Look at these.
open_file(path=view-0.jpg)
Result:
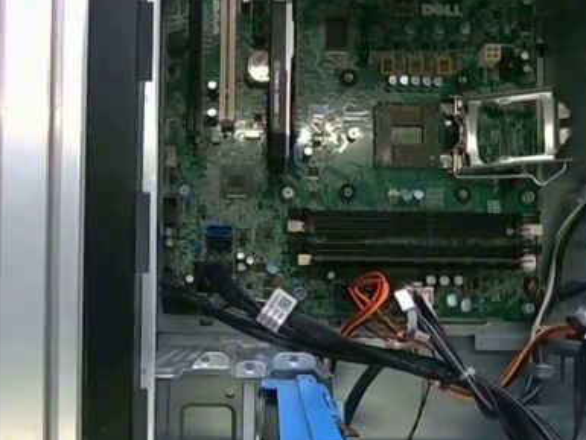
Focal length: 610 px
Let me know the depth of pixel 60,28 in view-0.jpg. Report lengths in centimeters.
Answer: Approximately 41.6 cm.
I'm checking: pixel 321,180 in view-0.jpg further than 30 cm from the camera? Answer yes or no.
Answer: yes
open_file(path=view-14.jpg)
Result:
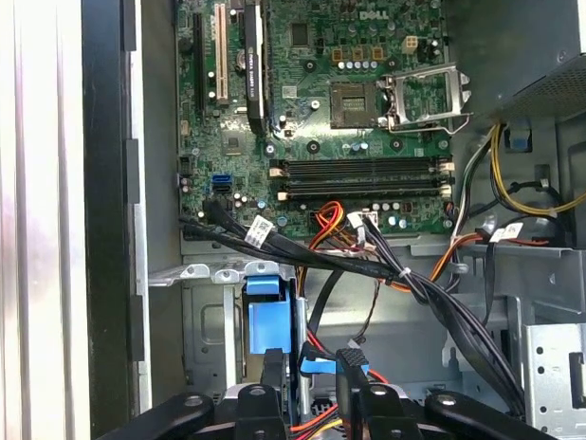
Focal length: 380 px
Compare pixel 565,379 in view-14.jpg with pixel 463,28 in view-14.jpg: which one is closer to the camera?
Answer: Pixel 565,379 in view-14.jpg is closer to the camera.
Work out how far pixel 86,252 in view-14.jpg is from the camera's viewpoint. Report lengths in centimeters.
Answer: 17.3 cm.
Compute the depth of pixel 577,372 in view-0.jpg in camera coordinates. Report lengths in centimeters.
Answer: The camera is 32.0 cm from pixel 577,372 in view-0.jpg.
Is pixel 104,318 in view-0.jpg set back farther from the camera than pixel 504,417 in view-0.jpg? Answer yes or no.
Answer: no
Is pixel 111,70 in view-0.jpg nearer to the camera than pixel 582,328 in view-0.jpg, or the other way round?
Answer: I'd say pixel 111,70 in view-0.jpg.
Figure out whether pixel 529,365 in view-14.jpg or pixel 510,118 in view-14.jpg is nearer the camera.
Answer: Pixel 529,365 in view-14.jpg, I think.
